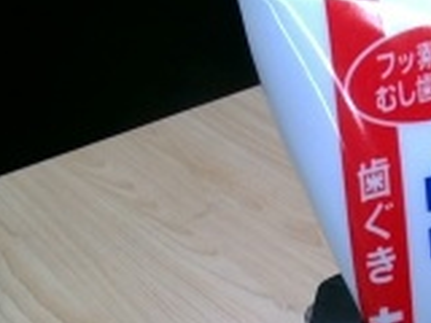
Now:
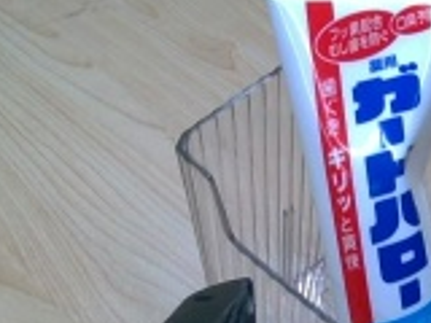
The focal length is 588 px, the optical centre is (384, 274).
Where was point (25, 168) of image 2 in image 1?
out of view
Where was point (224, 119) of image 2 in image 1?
hidden
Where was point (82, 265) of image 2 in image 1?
out of view
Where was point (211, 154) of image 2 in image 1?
out of view
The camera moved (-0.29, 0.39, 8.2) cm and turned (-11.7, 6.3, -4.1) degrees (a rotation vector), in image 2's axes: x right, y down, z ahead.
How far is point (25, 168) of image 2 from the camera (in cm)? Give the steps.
In image 1: out of view, so can't triangulate
Depth by eye: about 27.3 cm
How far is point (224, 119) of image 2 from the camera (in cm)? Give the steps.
In image 1: hidden, so can't triangulate
Depth by eye: about 17.0 cm
